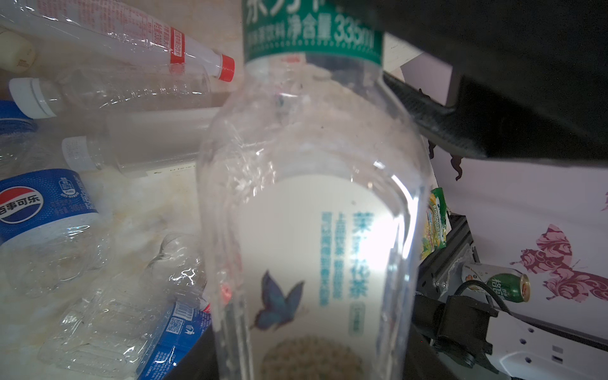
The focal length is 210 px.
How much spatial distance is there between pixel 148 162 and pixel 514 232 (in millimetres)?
747

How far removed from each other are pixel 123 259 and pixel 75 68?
0.651ft

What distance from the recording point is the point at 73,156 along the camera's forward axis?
0.628ft

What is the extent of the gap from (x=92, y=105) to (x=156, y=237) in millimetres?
151

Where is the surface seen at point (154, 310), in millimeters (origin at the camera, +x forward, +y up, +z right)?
(239, -136, -172)

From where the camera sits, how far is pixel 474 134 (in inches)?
3.33

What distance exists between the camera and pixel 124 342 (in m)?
0.223

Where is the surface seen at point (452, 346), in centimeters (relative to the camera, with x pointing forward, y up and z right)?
(32.5, -23.7, 22.1)

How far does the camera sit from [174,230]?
0.256 metres

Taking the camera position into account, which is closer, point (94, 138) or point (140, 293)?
point (94, 138)

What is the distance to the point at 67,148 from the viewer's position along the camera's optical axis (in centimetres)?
19.0

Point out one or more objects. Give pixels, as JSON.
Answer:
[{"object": "green-label bottle", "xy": [313, 197]}]

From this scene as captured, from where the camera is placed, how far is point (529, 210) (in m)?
0.484

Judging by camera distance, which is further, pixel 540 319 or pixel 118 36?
pixel 540 319

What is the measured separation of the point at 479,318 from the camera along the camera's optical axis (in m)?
0.318

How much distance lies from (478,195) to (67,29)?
0.778m

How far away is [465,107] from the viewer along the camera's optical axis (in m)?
0.083

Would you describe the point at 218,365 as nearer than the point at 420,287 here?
Yes
